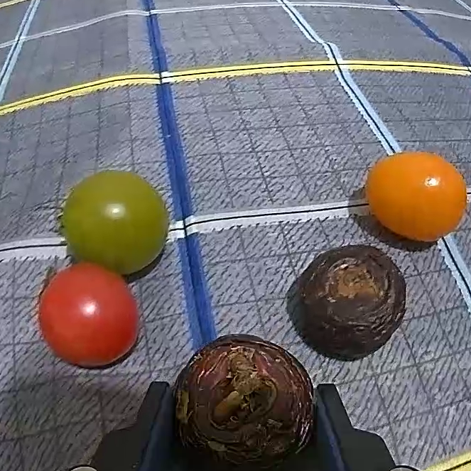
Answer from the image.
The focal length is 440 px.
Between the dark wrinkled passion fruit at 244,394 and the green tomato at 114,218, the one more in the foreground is the dark wrinkled passion fruit.
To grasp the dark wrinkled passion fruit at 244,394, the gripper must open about 1.4 inches.
